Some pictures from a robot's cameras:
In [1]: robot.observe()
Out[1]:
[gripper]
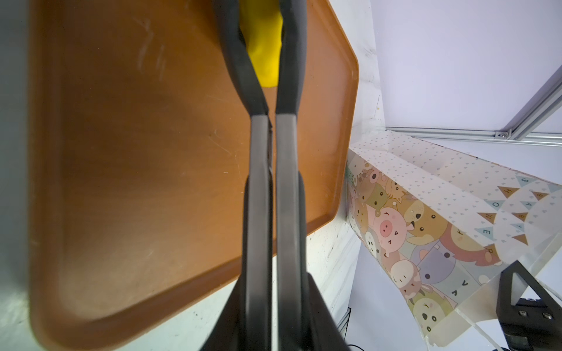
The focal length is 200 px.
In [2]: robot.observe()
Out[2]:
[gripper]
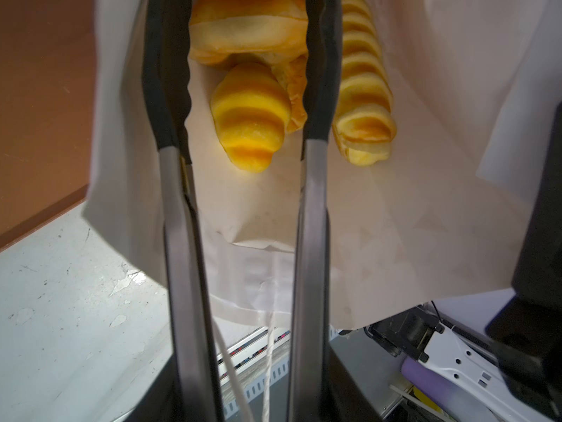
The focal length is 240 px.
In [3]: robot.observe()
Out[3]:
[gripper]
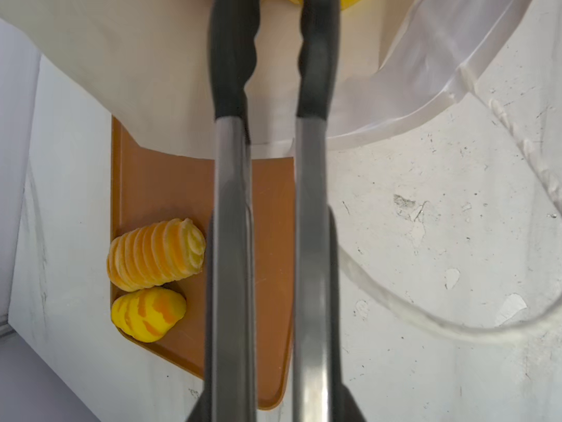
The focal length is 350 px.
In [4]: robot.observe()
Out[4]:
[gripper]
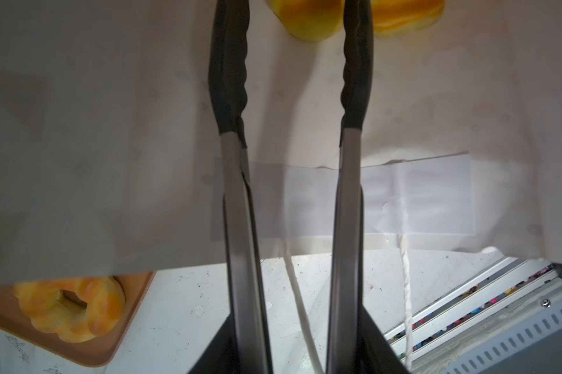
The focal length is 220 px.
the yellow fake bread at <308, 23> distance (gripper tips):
18 cm
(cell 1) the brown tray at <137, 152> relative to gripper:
left by 7 cm / up by 5 cm / forward by 3 cm
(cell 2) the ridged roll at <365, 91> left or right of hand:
right
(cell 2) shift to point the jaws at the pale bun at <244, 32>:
left by 0 cm / up by 11 cm
